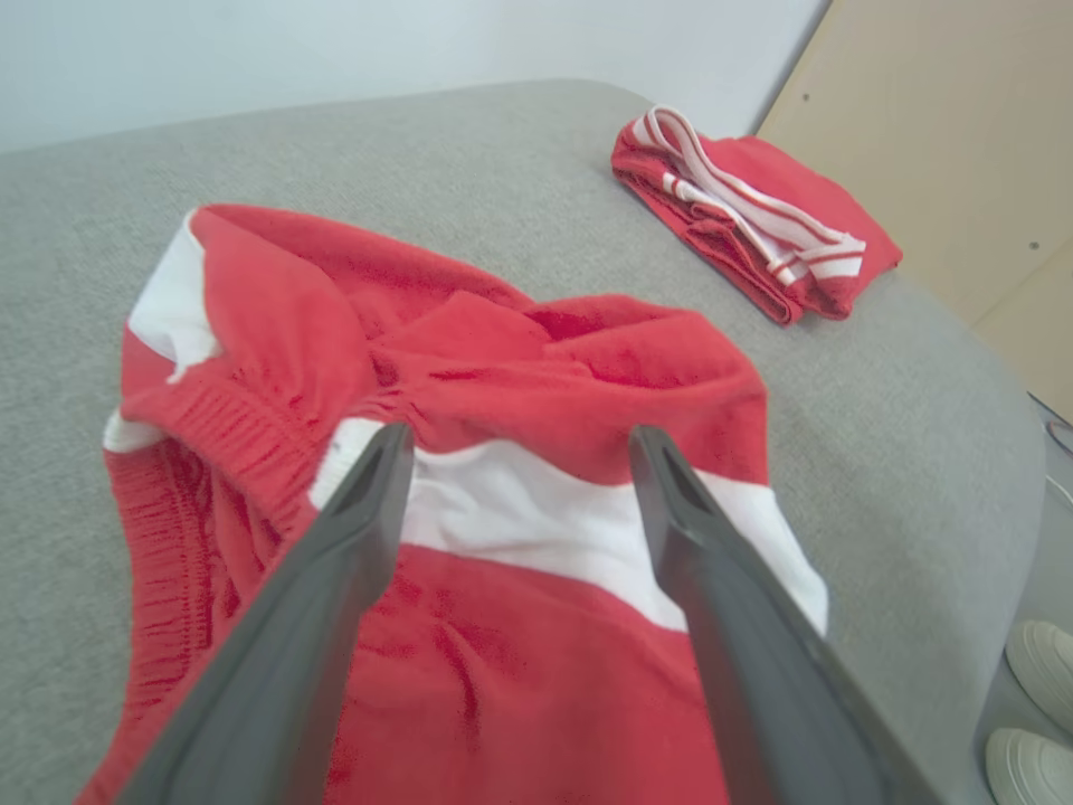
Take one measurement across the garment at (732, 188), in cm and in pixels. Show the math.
True size ≈ 15.7 cm
Edges: (647, 113), (856, 297)
Size in the image = √((856 − 647)² + (297 − 113)²) = 278 px
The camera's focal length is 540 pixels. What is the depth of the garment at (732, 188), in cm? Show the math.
Depth = focal length × true size / size in the image = 540 × 15.7 / 278 = 30.5 cm
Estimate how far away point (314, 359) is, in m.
0.138
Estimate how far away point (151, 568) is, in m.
0.139
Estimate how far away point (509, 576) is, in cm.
12.5
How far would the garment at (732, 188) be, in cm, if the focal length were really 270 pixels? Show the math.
Depth = focal length × true size / size in the image = 270 × 15.7 / 278 = 15.2 cm
